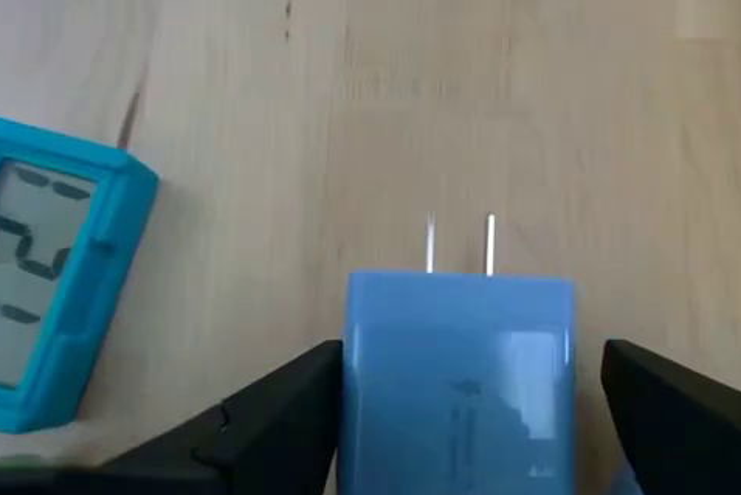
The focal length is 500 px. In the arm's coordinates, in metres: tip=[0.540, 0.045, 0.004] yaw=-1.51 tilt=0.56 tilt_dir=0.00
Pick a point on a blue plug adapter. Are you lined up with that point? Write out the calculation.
Blue plug adapter: pixel (459, 405)
Where the gripper would land: (483, 364)
Offset right in the picture ≈ -0.006 m
Offset up in the picture ≈ -0.008 m
Picture right, in the arm's axes = (cos(yaw), sin(yaw)) = (cos(-1.51), sin(-1.51)) = (0.061, -0.998)
Picture up, in the arm's axes = (-sin(yaw), cos(yaw)) = (0.998, 0.061)
Move = offset right × picture right + offset up × picture up = -0.006 × (0.061, -0.998) + (-0.008) × (0.998, 0.061) = (-0.008, 0.006) m
Target = tip + move = (0.540, 0.045) + (-0.008, 0.006) = (0.532, 0.051) m
Distance to move = √((-0.008)² + 0.006²) = 0.010 m
Lined up (within 0.02 m)? 0.010 < 0.02, so yes
